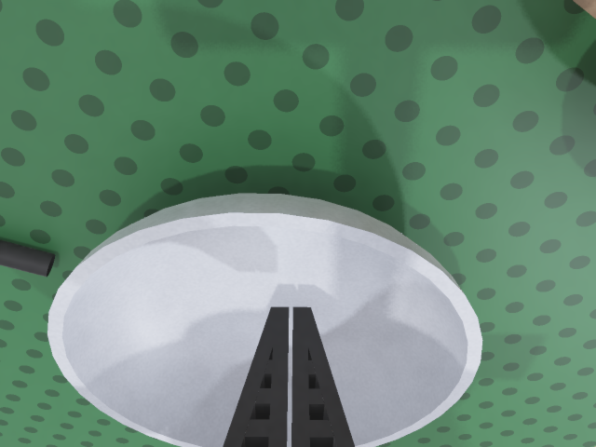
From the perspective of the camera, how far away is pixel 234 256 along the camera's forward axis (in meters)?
0.125

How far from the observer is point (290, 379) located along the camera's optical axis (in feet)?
0.508

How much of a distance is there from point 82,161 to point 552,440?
0.188 meters

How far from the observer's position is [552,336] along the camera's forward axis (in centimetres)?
15.1

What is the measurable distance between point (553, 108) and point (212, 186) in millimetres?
71

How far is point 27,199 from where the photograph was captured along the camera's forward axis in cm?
12.0

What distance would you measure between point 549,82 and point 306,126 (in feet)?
0.151

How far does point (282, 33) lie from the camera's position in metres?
0.093

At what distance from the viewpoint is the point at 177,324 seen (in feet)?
0.467

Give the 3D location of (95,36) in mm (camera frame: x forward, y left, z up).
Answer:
(94, 36, 33)

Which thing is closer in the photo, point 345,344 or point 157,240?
point 157,240

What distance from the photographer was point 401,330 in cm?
13.6

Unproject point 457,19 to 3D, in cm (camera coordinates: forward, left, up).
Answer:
(9.0, -2.7, 3.5)

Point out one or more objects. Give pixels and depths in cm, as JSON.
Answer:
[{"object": "bowl", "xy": [216, 297], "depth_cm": 13.6}]

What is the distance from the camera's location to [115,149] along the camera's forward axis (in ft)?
0.361

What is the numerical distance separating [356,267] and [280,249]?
0.019m

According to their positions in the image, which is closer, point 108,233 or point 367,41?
point 367,41

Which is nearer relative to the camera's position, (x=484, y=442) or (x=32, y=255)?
(x=32, y=255)
